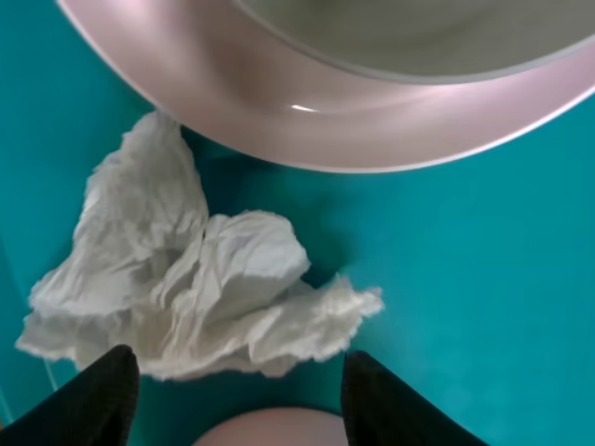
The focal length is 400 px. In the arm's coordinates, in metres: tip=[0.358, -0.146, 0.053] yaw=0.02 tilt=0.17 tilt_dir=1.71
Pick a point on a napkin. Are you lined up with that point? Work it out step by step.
Napkin: pixel (175, 284)
Going straight down, the gripper lands at: (241, 299)
Error right in the picture ≈ -0.021 m
Error up in the picture ≈ 0.004 m
Picture right, in the arm's axes = (cos(yaw), sin(yaw)) = (cos(0.02), sin(0.02)) = (1.000, 0.020)
Picture up, in the arm's axes = (-sin(yaw), cos(yaw)) = (-0.020, 1.000)
Move = error right × picture right + error up × picture up = -0.021 × (1.000, 0.020) + 0.004 × (-0.020, 1.000) = (-0.021, 0.004) m
Goal = tip + move = (0.358, -0.146) + (-0.021, 0.004) = (0.337, -0.142) m
Length of the move = √((-0.021)² + 0.004²) = 0.021 m
Lined up (within 0.02 m)? 0.021 ≥ 0.02, so no
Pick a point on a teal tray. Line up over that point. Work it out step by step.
Teal tray: pixel (490, 236)
Going straight down, the gripper lands at: (241, 299)
Error right in the picture ≈ 0.087 m
Error up in the picture ≈ 0.016 m
Picture right, in the arm's axes = (cos(yaw), sin(yaw)) = (cos(0.02), sin(0.02)) = (1.000, 0.020)
Picture up, in the arm's axes = (-sin(yaw), cos(yaw)) = (-0.020, 1.000)
Move = error right × picture right + error up × picture up = 0.087 × (1.000, 0.020) + 0.016 × (-0.020, 1.000) = (0.087, 0.018) m
Goal = tip + move = (0.358, -0.146) + (0.087, 0.018) = (0.445, -0.128) m
Length of the move = √(0.087² + 0.018²) = 0.089 m
Lined up already (within 0.02 m)? 0.089 ≥ 0.02, so no
